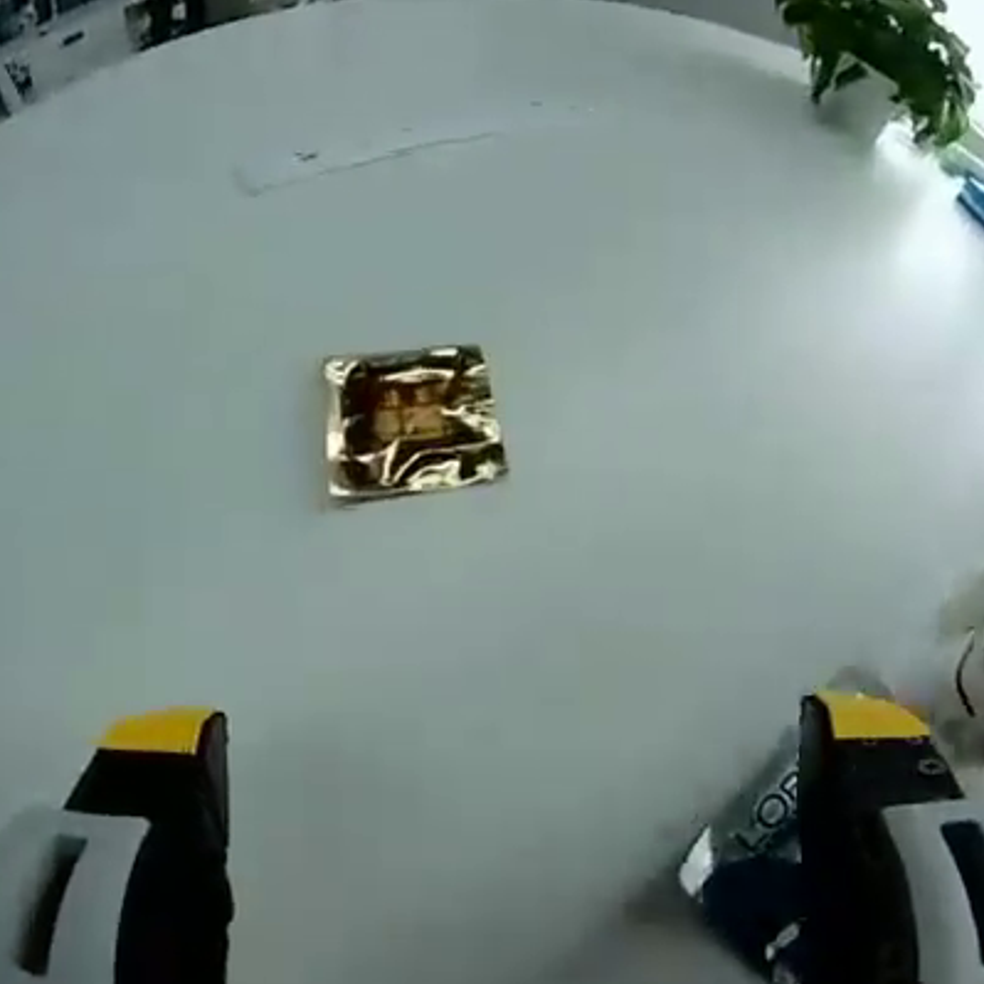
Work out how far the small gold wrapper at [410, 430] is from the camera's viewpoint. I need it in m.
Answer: Measured from the camera, the small gold wrapper at [410, 430] is 0.188 m away.
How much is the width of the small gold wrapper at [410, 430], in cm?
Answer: The breadth of the small gold wrapper at [410, 430] is about 6.3 cm.
